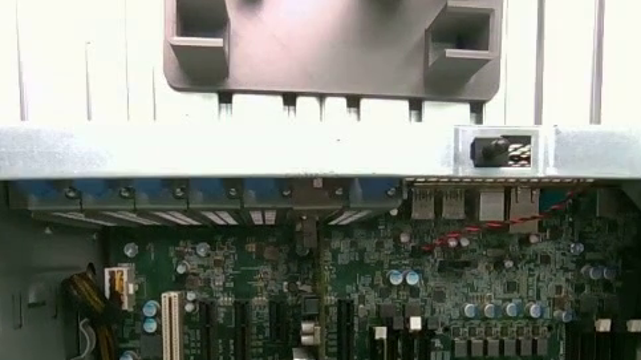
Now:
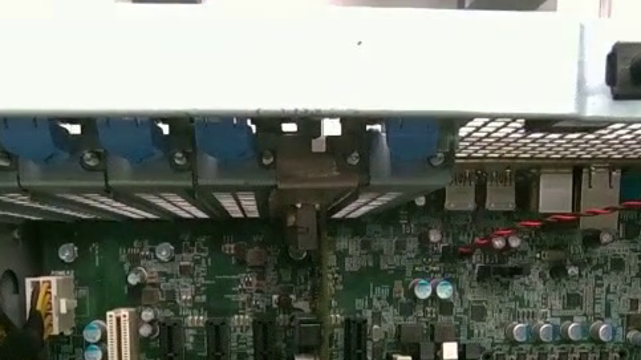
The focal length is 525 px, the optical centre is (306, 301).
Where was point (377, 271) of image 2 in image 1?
[362, 264]
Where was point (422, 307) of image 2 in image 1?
[396, 291]
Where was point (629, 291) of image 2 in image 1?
[555, 280]
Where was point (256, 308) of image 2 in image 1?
[271, 292]
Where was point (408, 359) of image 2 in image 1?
[384, 328]
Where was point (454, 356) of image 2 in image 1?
[419, 327]
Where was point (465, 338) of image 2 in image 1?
[428, 314]
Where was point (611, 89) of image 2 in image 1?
[473, 162]
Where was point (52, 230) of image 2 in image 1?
[118, 233]
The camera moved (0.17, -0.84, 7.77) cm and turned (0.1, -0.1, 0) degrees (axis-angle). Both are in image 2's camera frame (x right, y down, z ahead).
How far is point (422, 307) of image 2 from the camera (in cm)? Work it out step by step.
In image 1: (396, 291)
Lens distortion: small
Without the rotation = (396, 291) rotated by (-0.1, 0.1, 0) degrees = (397, 292)
Parallax in x = 397 - 422 = -25 px
Pixels from centre = 397 - 306 = 91 px
Depth = (focal length × move right - pixels from centre × move ahead) / parallax = (525 × 0.17 - 91 × 7.77) / (-25) = (89.25 - 707.07) / (-25) = -617.82 / (-25) = 24.7 cm
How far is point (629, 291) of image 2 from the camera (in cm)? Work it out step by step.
In image 1: (555, 280)
Lens distortion: small
Without the rotation = (555, 280) rotated by (-0.1, 0.1, 0) degrees = (556, 281)
Parallax in x = 556 - 629 = -73 px
Pixels from centre = 556 - 306 = 250 px
Depth = (focal length × move right - pixels from centre × move ahead) / parallax = (525 × 0.17 - 250 × 7.77) / (-73) = (89.25 - 1942.5) / (-73) = -1853.25 / (-73) = 25.4 cm
